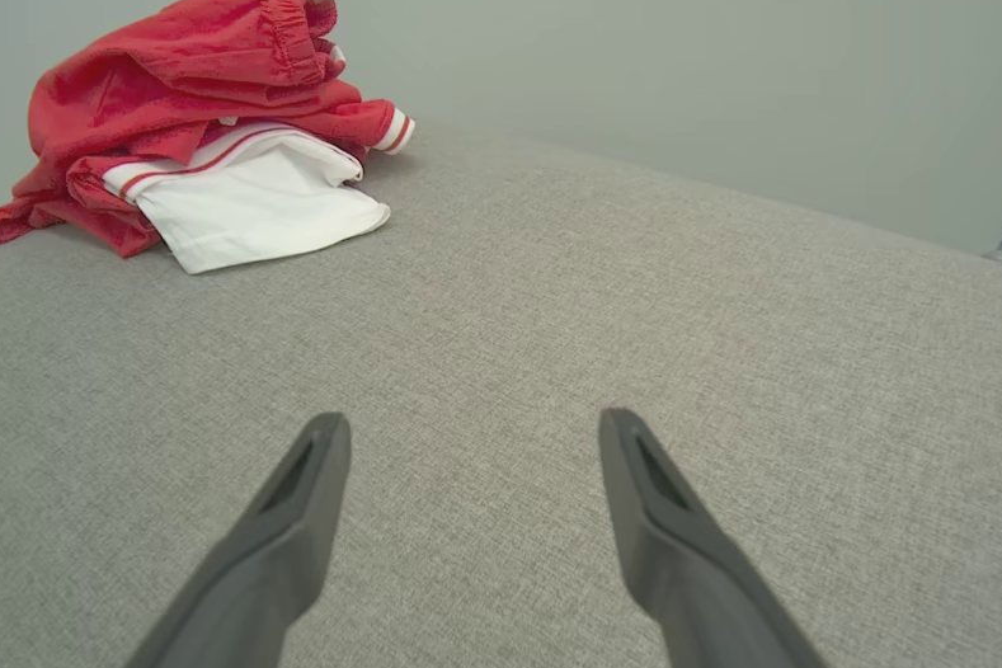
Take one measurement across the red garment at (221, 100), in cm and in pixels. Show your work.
Actual size ≈ 21.7 cm
Endpoints: (13, 188), (336, 52)
Size in pixels = √((336 - 13)² + (188 - 52)²) = 350 px
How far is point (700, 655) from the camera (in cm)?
7.1
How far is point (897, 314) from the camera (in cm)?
28.2
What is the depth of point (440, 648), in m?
0.188
